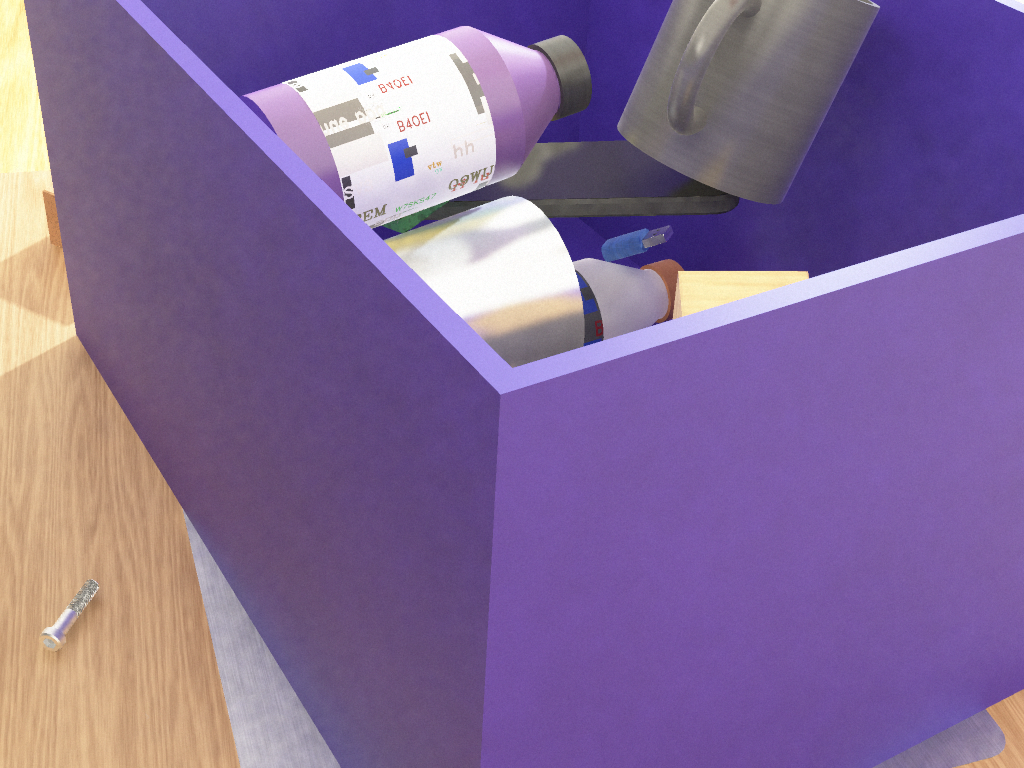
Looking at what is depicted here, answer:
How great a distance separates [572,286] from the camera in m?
0.541

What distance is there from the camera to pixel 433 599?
1.211 ft

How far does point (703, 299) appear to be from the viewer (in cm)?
45.5

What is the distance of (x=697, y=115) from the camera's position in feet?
1.709

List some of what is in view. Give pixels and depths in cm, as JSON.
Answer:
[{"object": "bolt", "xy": [68, 617], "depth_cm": 53.4}, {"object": "bottle", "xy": [425, 117], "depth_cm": 48.6}]

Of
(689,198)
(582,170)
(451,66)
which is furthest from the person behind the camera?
(582,170)

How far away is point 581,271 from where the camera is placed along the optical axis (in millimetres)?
669

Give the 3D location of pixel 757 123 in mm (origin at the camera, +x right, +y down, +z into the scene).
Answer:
(92, -98, 527)

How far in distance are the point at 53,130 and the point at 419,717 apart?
0.349m

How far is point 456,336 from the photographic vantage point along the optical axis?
319mm

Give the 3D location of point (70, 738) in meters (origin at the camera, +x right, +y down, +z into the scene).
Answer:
(-0.156, 0.126, 0.496)

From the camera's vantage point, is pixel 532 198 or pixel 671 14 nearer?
pixel 671 14

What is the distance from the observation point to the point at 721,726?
0.429 m

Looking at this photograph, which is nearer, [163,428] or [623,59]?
[163,428]

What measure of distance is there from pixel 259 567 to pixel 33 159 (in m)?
2.308

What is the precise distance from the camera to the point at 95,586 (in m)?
0.550

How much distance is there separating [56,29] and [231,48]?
0.350 feet

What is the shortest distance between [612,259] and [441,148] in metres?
0.207
